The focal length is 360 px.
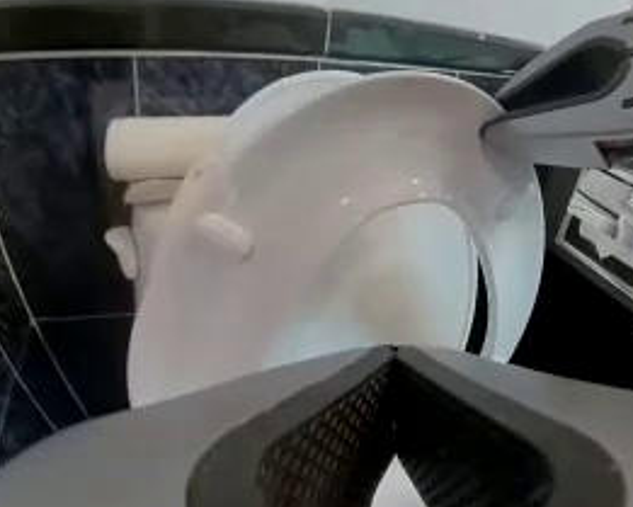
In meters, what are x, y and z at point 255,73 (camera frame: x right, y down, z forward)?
(-0.084, -0.222, 0.431)

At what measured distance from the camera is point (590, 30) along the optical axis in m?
0.146

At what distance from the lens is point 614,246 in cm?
41.8

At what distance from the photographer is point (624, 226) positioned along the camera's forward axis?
1.306 feet

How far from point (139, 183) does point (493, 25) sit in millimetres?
558

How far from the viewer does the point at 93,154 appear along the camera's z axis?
443 mm

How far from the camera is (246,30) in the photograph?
394 mm

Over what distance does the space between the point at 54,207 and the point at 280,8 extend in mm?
403

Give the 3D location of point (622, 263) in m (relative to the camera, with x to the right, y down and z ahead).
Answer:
(0.421, 0.036, 0.413)

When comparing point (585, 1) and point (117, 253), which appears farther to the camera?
point (585, 1)

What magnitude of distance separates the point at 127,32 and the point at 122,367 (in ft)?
1.888

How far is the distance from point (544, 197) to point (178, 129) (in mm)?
553

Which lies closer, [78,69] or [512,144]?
[512,144]

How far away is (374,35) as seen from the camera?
17.00 inches

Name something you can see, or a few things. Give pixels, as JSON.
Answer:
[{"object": "seat", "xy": [314, 212]}]

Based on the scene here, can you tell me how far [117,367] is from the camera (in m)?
0.681

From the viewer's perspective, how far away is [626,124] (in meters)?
0.118

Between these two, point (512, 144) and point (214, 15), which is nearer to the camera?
point (512, 144)
